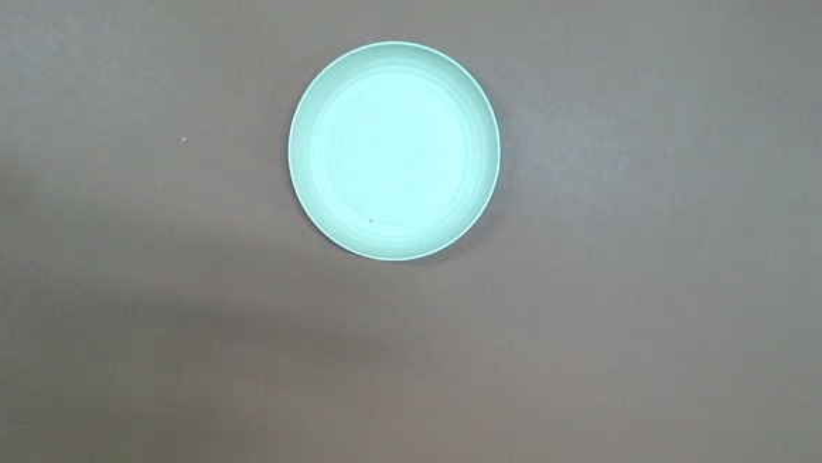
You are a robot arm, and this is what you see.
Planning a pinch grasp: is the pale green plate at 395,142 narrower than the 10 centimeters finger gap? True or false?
false

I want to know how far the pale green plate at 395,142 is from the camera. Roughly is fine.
60 centimeters

